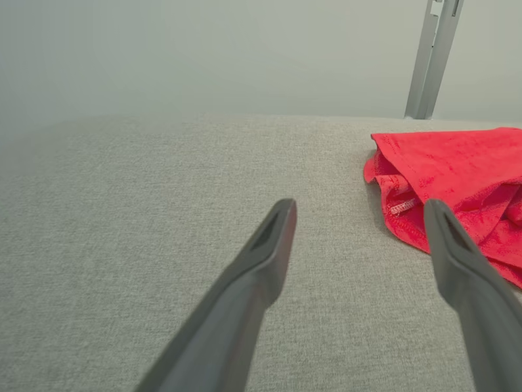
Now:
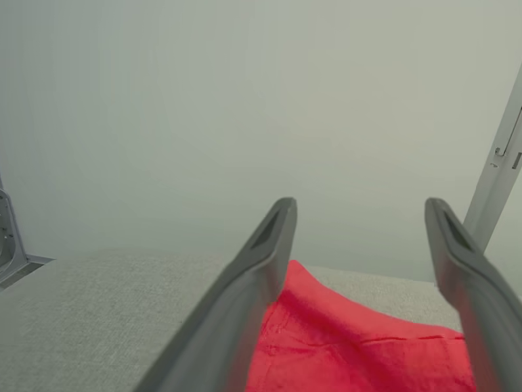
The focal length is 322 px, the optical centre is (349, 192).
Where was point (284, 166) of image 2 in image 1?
[229, 39]
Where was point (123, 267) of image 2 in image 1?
[91, 123]
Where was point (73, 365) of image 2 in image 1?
[67, 176]
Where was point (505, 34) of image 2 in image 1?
out of view
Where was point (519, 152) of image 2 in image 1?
out of view
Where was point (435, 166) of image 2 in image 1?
[376, 21]
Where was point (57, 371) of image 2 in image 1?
[54, 181]
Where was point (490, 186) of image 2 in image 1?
[431, 37]
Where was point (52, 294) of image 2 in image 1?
[33, 145]
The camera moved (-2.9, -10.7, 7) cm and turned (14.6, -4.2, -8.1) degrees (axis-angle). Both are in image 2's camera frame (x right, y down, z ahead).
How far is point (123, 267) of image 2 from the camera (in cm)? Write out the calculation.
Match in image 1: (91, 123)
Lens distortion: too large to triangulate
Estimated depth ≈ 35.0 cm
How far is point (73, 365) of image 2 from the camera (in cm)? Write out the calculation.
Match in image 1: (67, 176)
Lens distortion: too large to triangulate
Estimated depth ≈ 23.4 cm
